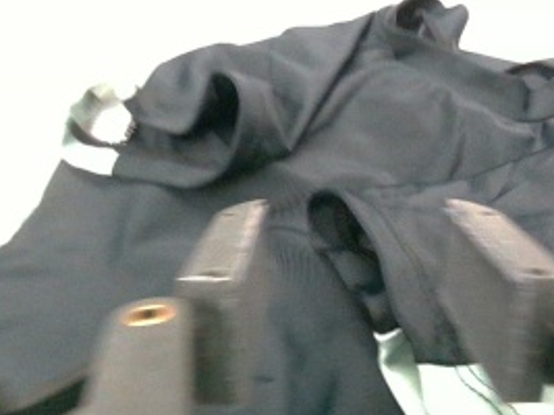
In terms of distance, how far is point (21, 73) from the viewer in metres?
0.330

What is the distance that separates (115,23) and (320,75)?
0.682 ft

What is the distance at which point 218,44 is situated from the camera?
234 millimetres

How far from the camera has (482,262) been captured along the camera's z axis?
7.7 cm

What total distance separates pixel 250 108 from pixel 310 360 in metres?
0.094

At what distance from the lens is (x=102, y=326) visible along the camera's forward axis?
175 mm

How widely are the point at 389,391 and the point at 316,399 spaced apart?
25mm

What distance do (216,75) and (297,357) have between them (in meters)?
0.111

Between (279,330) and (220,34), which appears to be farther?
(220,34)

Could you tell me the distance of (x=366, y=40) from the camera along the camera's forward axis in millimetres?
258

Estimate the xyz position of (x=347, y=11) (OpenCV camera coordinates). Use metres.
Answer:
(0.049, -0.136, 0.307)

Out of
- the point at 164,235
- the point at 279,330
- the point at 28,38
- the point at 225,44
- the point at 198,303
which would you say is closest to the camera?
the point at 198,303

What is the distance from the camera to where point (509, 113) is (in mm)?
204

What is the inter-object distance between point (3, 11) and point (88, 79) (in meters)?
0.150

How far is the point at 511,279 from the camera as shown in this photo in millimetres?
67

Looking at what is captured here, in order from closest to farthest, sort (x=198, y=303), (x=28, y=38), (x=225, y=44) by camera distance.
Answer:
(x=198, y=303), (x=225, y=44), (x=28, y=38)

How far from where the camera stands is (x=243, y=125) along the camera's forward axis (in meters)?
0.175

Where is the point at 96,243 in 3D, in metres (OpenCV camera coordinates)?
(-0.076, 0.015, 0.198)

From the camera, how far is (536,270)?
0.067m

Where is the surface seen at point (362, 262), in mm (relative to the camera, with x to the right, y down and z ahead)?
(30, 19, 158)

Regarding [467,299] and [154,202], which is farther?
[154,202]

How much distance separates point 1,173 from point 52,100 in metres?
0.064

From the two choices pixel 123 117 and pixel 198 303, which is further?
pixel 123 117
